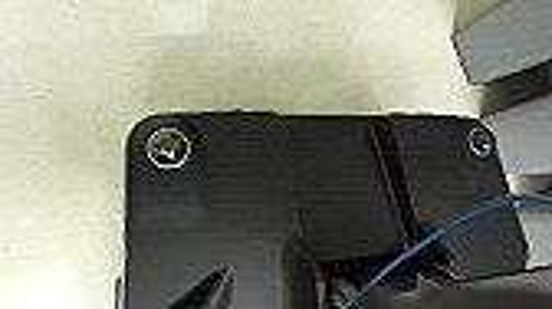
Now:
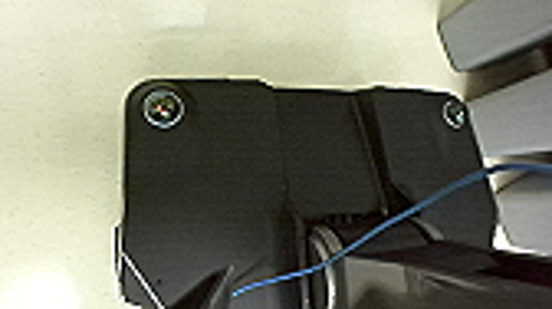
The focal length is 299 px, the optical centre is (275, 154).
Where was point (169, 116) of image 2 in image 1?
[174, 157]
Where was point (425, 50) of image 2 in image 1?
[439, 63]
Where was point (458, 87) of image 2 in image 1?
[474, 100]
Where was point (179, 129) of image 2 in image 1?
[185, 171]
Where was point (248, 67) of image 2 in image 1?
[255, 84]
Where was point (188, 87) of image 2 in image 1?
[195, 122]
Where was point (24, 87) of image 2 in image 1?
[20, 110]
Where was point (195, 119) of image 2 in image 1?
[202, 159]
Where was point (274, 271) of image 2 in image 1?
out of view
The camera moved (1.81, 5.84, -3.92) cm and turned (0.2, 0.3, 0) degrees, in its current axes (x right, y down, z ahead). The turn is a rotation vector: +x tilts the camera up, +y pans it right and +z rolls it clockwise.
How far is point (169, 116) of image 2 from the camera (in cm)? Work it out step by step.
Same point in image 1: (174, 157)
Lens distortion: small
Corrected for the turn = (174, 157) rotated by (-0.2, -0.3, 0) degrees = (172, 158)
Shift in y = 158 − 116 = 42 px
Pixels from centre = 158 − 154 = 4 px
Depth = (focal length × move down − pixels from centre × move ahead) / shift = (299 × 5.84 − 4 × (-3.92)) / 42 = (1746.16 − (-15.68)) / 42 = 1761.84 / 42 = 41.9 cm
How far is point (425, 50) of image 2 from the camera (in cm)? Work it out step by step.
Same point in image 1: (439, 63)
Lens distortion: small
Corrected for the turn = (439, 63) rotated by (-0.2, -0.3, 0) degrees = (437, 64)
Shift in y = 64 − 50 = 14 px
Pixels from centre = 64 − 154 = -90 px
Depth = (focal length × move down − pixels from centre × move ahead) / shift = (299 × 5.84 − (-90) × (-3.92)) / 14 = (1746.16 − 352.8) / 14 = 1393.36 / 14 = 99.5 cm
